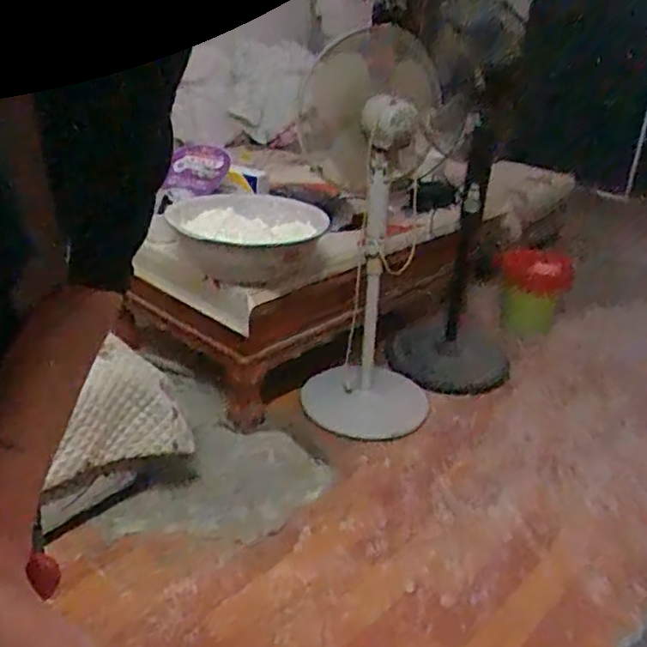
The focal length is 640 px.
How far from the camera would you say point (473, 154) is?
2.034m

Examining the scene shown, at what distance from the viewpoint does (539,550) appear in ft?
4.892

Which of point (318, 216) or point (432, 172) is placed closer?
point (318, 216)

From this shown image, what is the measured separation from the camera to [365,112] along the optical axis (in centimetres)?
181.7

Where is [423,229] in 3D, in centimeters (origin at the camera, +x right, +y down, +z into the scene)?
(31.2, -29.4, 200.8)

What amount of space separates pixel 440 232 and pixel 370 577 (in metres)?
1.063

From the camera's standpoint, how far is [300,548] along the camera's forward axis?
57.73 inches

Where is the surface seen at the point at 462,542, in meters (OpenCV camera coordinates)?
(0.322, 0.509, 1.491)

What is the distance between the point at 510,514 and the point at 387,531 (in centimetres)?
32.7

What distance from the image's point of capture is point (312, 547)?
147.0 centimetres

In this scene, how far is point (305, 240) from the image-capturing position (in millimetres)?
1678

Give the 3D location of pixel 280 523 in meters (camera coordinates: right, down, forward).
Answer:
(-0.104, 0.478, 1.541)

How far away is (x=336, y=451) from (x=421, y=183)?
0.874 metres

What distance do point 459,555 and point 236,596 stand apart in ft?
1.670

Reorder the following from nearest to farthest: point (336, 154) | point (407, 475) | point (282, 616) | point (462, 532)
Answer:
point (282, 616) → point (462, 532) → point (407, 475) → point (336, 154)

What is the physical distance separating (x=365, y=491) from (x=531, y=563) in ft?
1.395

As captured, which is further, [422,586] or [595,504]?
[595,504]

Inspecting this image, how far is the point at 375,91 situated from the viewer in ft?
5.816

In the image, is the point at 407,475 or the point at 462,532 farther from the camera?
the point at 407,475

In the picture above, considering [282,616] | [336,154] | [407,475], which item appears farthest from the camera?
[336,154]

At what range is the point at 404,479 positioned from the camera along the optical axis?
168.3 centimetres

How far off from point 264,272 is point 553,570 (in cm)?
95.6

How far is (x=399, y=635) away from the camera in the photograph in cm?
122.2
